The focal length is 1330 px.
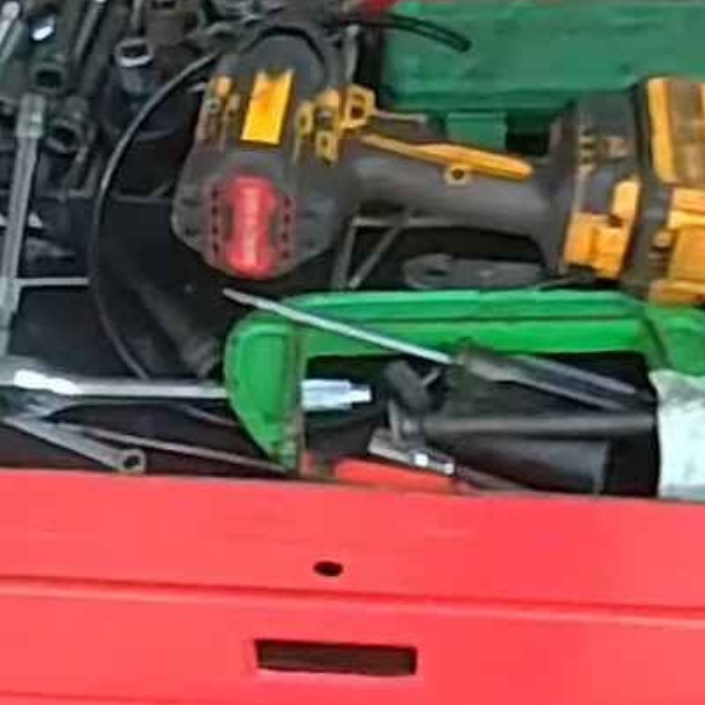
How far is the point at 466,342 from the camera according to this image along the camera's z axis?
0.644m

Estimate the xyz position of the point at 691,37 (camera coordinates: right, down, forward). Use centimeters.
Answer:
(20.1, -18.7, 76.8)

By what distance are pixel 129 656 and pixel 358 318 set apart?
216mm

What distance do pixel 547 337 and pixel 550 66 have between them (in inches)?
7.88

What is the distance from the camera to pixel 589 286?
691 mm

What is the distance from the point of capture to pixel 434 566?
64.0 cm

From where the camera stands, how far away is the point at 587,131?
0.661 metres

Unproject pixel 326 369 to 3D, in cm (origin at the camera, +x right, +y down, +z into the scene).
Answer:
(-1.2, 0.8, 65.9)

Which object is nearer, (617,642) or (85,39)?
(617,642)

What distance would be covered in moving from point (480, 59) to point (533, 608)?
1.053ft

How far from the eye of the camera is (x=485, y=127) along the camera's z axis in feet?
2.608

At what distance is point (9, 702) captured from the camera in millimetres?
753

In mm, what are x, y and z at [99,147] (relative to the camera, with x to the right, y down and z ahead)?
(-144, -118, 765)

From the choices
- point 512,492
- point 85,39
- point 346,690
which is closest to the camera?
point 512,492

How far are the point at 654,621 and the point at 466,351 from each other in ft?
0.547

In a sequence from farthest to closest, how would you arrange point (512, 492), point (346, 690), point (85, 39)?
point (85, 39)
point (346, 690)
point (512, 492)

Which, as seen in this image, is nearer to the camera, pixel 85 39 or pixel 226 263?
pixel 226 263

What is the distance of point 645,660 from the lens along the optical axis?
68.2cm

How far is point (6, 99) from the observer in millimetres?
789

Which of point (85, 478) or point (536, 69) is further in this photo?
point (536, 69)

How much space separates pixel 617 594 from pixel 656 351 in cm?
11.9

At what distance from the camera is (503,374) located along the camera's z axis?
2.088 feet

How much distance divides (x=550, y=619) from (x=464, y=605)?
0.046 meters
